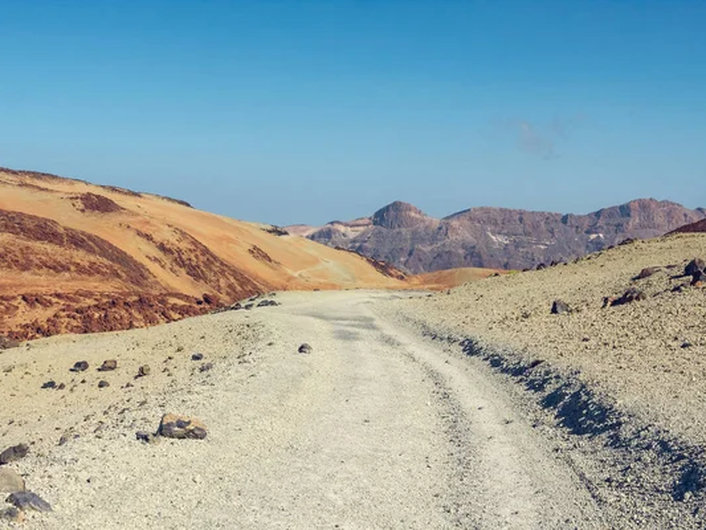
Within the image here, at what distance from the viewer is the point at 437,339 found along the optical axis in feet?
89.4

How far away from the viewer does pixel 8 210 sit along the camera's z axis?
1952 inches

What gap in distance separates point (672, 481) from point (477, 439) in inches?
157

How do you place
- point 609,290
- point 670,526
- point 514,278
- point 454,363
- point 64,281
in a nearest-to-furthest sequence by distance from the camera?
point 670,526, point 454,363, point 609,290, point 64,281, point 514,278

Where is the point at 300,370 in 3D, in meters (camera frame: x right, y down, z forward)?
(-1.37, 2.72, 19.80)

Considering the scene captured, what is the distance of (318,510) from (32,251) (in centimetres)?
3220

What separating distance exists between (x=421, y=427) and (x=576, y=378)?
4.07 metres

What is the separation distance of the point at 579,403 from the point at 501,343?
8140 millimetres

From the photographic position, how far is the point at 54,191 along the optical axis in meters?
65.1

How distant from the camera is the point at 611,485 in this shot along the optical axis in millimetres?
11222

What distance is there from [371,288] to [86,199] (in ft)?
82.7

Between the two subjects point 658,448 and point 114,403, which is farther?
point 114,403

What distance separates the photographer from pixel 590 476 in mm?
11716

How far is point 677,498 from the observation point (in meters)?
10.1

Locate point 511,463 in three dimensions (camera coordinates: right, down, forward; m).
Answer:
(2.61, 3.25, 12.56)

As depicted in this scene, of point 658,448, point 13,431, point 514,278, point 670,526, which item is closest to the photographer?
point 670,526

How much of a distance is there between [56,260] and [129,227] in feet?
60.2

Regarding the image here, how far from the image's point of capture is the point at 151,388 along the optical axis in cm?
1924

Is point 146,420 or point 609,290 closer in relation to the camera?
point 146,420

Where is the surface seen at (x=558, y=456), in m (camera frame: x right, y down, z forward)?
(3.46, 3.22, 12.87)

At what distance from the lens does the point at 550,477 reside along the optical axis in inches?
465

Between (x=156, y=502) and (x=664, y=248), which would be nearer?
(x=156, y=502)

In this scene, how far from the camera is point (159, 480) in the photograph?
10886mm
